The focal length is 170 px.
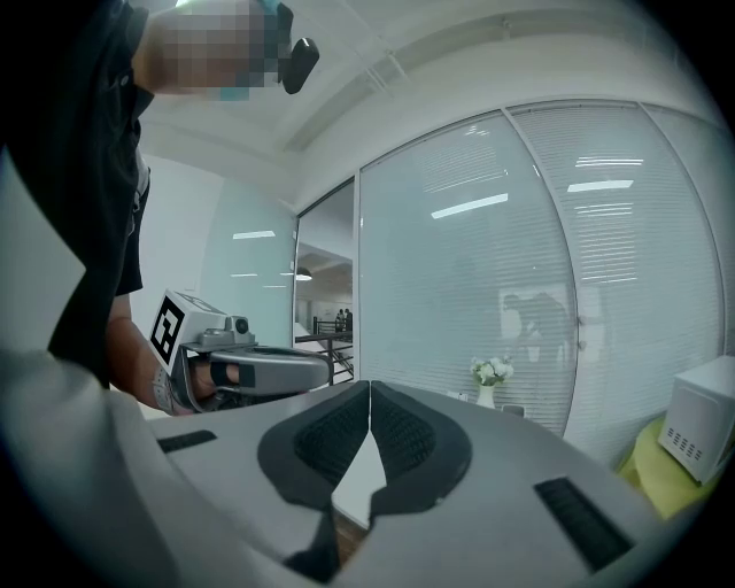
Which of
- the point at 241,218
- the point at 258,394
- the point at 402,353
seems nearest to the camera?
the point at 258,394

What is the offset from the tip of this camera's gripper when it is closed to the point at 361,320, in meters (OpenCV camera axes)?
(-0.038, 0.120, 0.941)

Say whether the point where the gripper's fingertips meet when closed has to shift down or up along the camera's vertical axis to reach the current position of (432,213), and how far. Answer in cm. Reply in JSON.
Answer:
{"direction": "up", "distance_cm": 46.6}

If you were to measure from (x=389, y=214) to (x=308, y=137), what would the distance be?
1895 mm

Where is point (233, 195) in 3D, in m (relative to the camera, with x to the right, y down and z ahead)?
(-1.258, -0.905, 1.251)

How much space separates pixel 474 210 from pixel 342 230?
3.810ft

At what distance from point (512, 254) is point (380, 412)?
80.5 centimetres

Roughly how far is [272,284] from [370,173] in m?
1.270

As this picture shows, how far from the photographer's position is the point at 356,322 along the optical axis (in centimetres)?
105.4

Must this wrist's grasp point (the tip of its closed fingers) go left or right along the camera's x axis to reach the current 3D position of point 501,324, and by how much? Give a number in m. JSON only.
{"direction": "right", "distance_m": 0.548}

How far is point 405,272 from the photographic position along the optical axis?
893mm

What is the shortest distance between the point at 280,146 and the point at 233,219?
1.240 m

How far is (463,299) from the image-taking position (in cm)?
70.9

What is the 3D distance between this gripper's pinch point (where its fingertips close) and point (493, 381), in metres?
0.631

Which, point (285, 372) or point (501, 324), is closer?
point (285, 372)

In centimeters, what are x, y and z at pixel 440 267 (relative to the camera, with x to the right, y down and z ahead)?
(34.0, -12.2, 78.3)

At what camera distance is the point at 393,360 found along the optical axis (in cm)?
89.3

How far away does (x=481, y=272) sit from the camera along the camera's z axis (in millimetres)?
668

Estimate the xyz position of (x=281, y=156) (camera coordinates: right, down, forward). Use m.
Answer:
(-1.081, -1.698, 1.703)

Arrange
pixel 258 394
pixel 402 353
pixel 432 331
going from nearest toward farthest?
pixel 258 394
pixel 432 331
pixel 402 353

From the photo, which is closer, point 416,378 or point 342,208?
point 416,378

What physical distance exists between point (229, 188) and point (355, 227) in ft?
4.354

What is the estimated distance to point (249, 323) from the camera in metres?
1.328

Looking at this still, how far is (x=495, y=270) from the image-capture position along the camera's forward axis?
2.072 feet

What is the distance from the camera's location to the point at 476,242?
27.12 inches

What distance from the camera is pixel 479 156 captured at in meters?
0.668

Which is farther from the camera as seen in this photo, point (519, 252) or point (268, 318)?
point (268, 318)
